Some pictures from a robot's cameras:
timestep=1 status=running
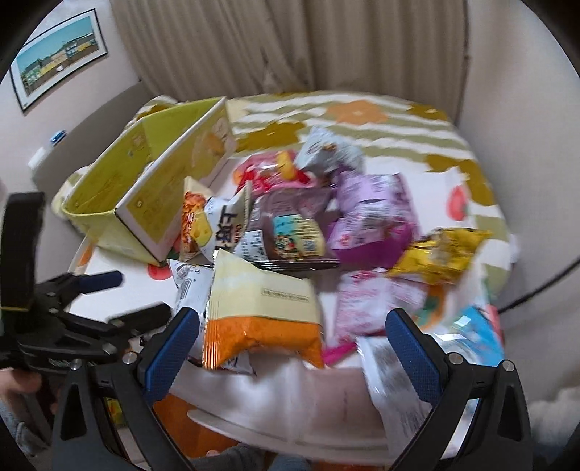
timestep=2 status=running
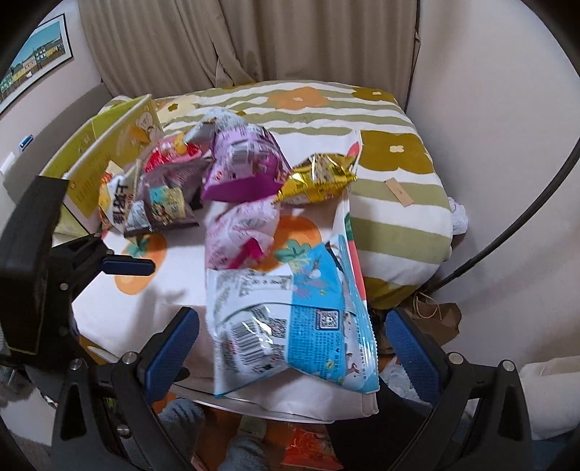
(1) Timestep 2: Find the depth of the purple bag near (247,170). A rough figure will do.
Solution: About 238 mm.
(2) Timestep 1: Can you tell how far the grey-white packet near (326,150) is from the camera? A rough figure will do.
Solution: About 268 mm.
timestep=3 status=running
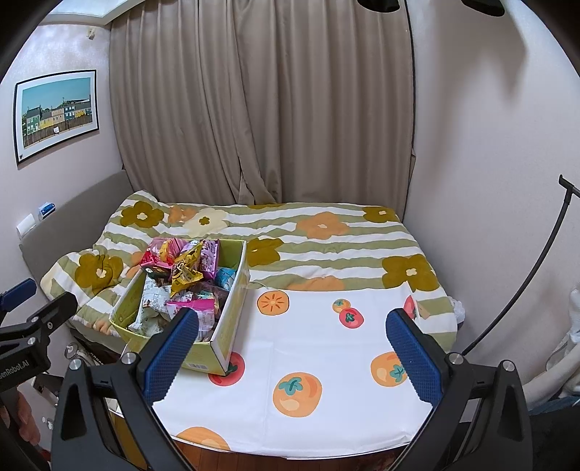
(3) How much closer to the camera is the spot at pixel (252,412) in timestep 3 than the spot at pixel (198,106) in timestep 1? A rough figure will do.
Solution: 64 mm.
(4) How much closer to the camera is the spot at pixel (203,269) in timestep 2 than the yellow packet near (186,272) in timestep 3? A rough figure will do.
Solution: 139 mm.
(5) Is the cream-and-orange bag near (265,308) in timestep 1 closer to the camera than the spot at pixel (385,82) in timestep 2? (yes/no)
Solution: Yes.
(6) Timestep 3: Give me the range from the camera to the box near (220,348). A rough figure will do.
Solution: About 347 mm.
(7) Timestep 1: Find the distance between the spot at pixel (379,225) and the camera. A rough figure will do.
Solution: About 204 mm.
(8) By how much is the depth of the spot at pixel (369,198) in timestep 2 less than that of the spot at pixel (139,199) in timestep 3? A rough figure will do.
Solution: 741 mm.
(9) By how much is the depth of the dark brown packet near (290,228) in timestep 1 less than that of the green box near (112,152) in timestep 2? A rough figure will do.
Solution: 68 mm.
